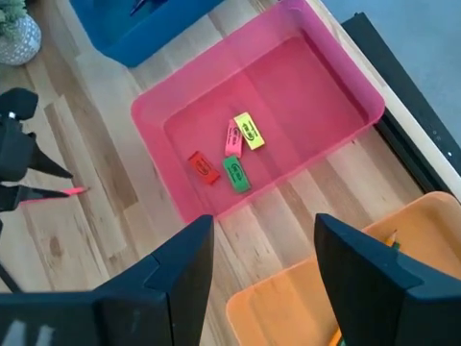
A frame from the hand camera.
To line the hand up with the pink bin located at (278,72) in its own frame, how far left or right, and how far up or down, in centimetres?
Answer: right: 4.3 cm, up: 3.7 cm
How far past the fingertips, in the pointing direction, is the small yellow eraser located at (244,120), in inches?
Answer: 12.3 in
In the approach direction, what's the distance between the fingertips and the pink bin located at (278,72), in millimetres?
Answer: 353 mm
